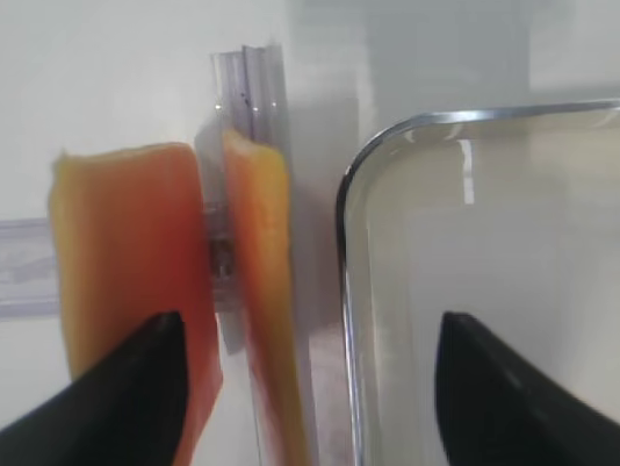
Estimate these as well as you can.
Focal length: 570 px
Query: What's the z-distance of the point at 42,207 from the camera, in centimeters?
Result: Approximately 19.6 centimeters
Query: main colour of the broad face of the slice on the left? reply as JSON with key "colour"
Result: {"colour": "orange"}
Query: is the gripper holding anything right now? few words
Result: No, fingers open, nothing gripped
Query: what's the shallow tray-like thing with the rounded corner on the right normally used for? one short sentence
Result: It is normally used to hold or carry things.
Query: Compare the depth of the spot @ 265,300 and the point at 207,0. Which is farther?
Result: The point at 207,0
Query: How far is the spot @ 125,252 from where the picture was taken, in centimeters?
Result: Approximately 11.4 centimeters
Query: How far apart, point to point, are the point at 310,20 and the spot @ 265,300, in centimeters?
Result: Approximately 10.6 centimeters
